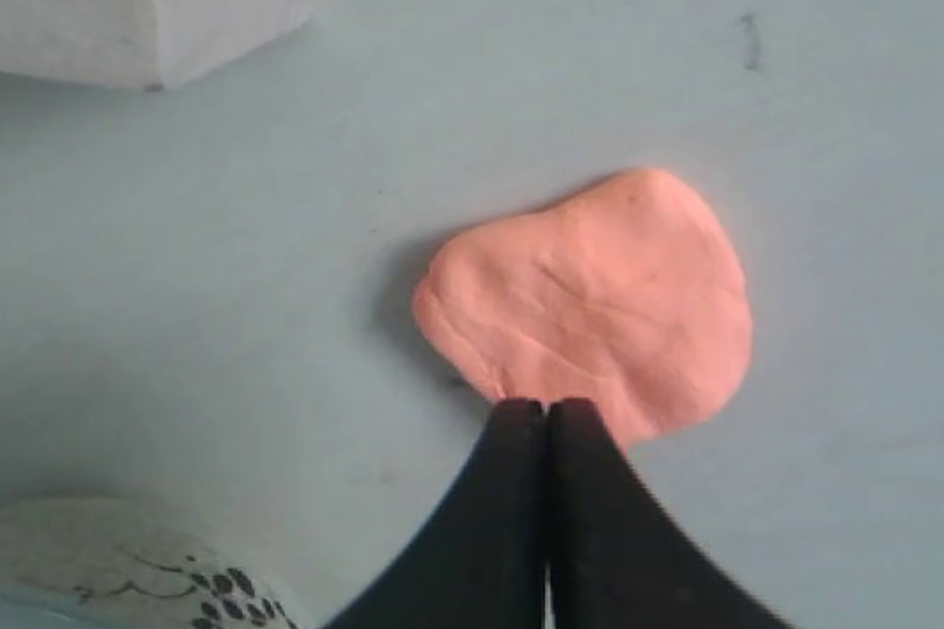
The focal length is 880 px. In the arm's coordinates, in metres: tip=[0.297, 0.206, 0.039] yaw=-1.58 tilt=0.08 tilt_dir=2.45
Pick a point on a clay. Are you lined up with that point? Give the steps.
Clay: pixel (606, 298)
Spot straight below the gripper: (558, 284)
Error right in the picture ~ 0.009 m
Error up in the picture ~ -0.002 m
Picture right, in the arm's axes = (cos(yaw), sin(yaw)) = (cos(-1.58), sin(-1.58)) = (-0.009, -1.000)
Picture up, in the arm's axes = (-sin(yaw), cos(yaw)) = (1.000, -0.009)
Move = error right * picture right + error up * picture up = 0.009 * (-0.009, -1.000) + (-0.002) * (1.000, -0.009) = (-0.002, -0.009) m
New position = tip + move = (0.297, 0.206) + (-0.002, -0.009) = (0.295, 0.197) m
Distance to move = sqrt((-0.002)**2 + (-0.009)**2) = 0.009 m
Lined up (within 0.02 m)? 0.009 < 0.02, so yes
